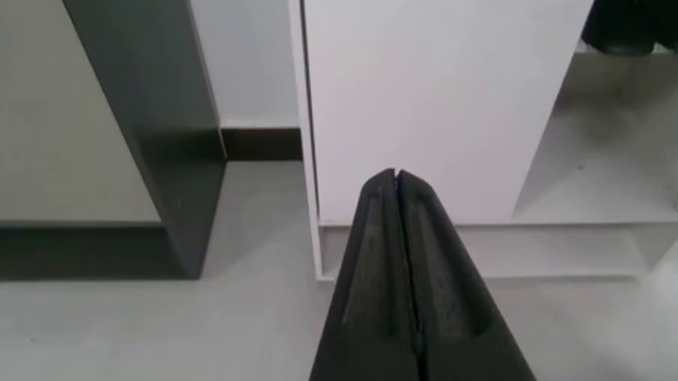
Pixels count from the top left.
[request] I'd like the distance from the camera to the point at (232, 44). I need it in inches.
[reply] 32.1 inches
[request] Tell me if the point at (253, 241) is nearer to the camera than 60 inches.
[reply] yes
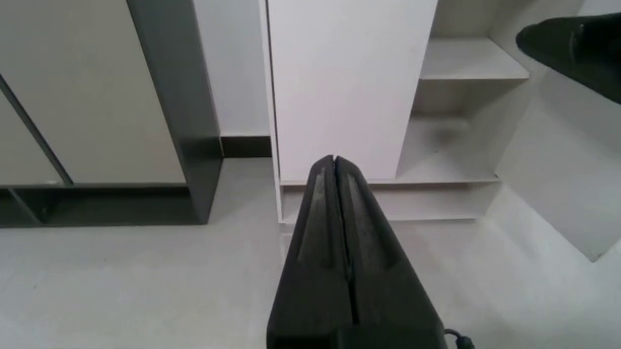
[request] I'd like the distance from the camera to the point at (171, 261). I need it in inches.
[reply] 31.1 inches
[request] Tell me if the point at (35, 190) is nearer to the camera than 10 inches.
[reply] no
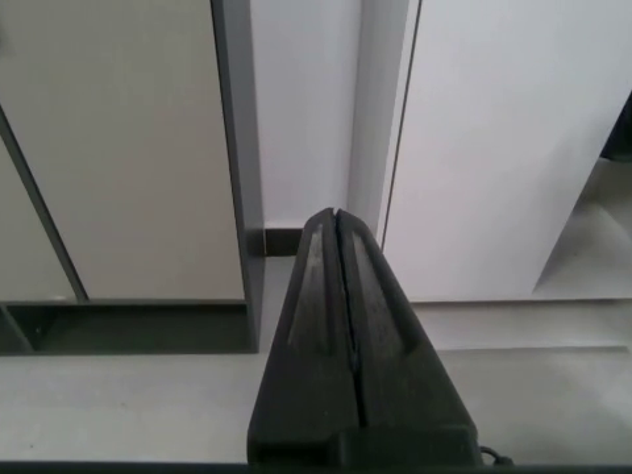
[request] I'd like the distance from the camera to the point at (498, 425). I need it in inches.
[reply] 28.7 inches
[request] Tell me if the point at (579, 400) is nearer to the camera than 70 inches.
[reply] yes
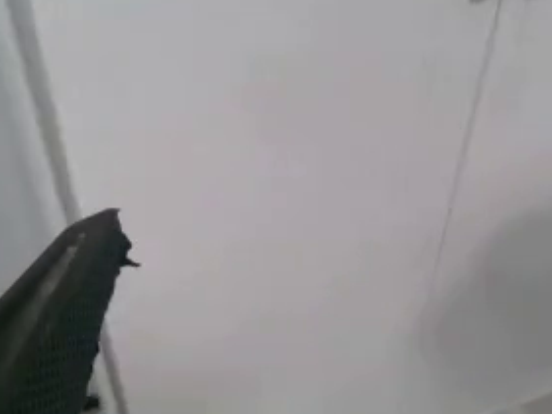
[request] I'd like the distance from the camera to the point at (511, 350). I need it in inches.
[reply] 27.5 inches
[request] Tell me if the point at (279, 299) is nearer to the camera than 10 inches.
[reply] no
